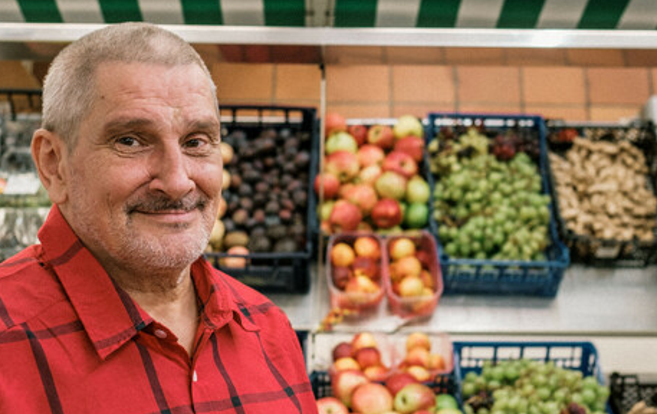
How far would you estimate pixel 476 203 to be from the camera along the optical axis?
3.11 m

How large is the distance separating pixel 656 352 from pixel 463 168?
111cm

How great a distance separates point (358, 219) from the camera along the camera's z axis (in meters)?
3.11

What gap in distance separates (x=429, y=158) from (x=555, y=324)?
954 mm

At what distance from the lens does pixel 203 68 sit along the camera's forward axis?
1.32 metres

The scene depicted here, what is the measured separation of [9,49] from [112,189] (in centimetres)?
130

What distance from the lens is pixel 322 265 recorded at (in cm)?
307

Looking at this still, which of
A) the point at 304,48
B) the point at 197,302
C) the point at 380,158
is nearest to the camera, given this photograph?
the point at 197,302

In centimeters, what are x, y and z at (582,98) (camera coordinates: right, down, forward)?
(190, -81, 532)

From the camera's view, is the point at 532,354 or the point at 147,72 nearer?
the point at 147,72

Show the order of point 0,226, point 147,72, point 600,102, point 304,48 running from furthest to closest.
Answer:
1. point 600,102
2. point 0,226
3. point 304,48
4. point 147,72

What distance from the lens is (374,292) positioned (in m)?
2.85

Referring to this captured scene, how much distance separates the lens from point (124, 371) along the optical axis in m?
1.23

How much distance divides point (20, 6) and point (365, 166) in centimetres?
164

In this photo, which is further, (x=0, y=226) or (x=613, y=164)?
(x=613, y=164)

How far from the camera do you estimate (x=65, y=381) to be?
3.80 ft

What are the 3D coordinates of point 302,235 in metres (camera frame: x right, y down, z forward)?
(-0.11, 0.11, 2.87)

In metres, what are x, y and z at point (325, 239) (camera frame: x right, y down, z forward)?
(-0.01, 0.14, 3.08)

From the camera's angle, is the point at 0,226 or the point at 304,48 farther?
the point at 0,226

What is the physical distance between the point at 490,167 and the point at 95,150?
235cm

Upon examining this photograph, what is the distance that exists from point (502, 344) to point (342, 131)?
4.31 ft

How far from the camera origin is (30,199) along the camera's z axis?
2873 mm

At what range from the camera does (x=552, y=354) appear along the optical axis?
2.81 m
